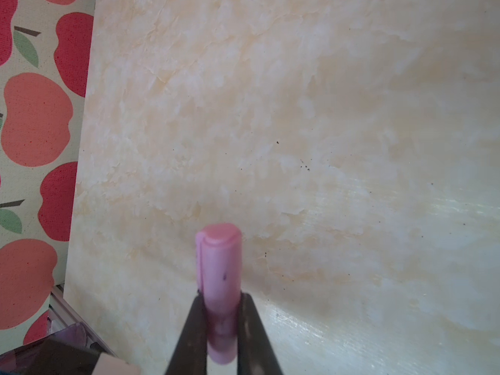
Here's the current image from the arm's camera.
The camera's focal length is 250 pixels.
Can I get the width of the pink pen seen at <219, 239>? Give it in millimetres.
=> around 13mm
